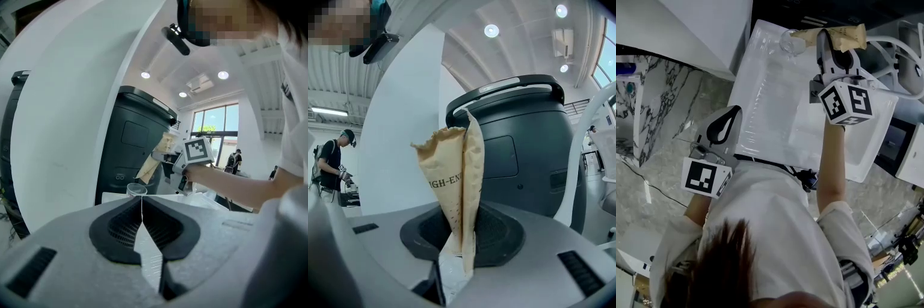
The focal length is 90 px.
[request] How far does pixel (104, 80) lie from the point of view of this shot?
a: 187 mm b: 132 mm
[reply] b
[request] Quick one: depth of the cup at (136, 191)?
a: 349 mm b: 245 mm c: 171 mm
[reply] a
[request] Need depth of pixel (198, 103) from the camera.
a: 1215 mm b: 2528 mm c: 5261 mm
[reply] c
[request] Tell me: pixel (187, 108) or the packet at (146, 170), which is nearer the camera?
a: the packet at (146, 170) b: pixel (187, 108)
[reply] a
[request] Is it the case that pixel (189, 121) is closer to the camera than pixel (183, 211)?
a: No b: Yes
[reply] a
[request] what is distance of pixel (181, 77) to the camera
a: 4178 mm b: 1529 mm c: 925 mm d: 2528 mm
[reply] a
